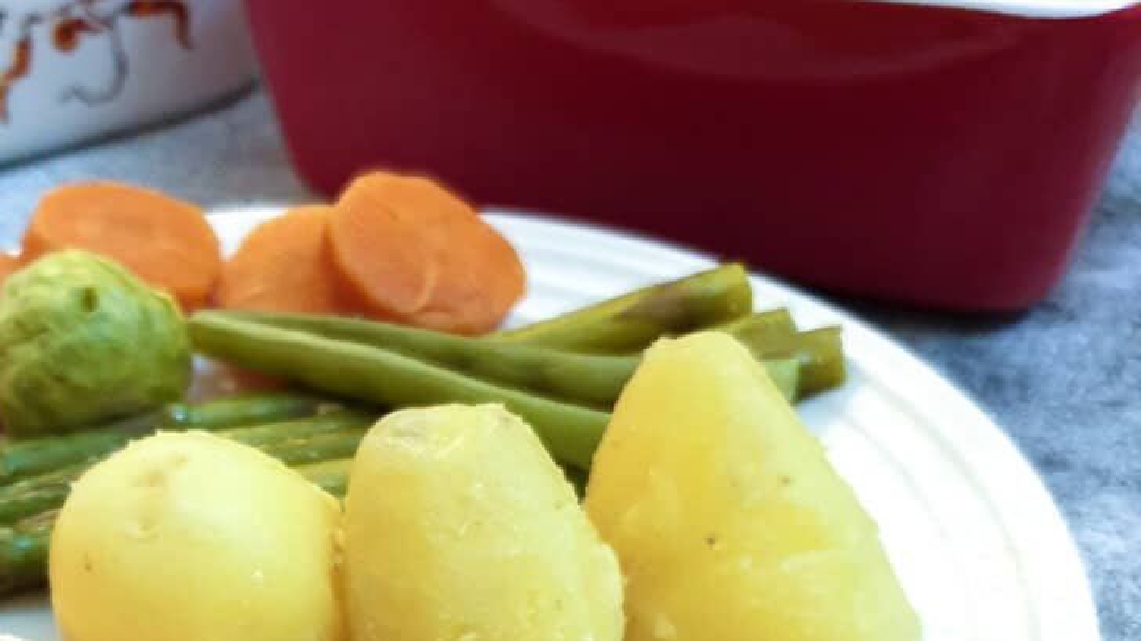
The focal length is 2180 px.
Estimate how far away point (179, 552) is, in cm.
30.2
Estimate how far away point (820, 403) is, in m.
0.36
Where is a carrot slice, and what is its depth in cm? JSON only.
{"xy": [130, 235], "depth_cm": 39.7}
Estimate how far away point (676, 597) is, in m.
0.31
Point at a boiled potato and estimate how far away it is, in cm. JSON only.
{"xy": [472, 596], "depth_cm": 29.4}
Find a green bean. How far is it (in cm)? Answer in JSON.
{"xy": [392, 378], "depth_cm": 36.0}
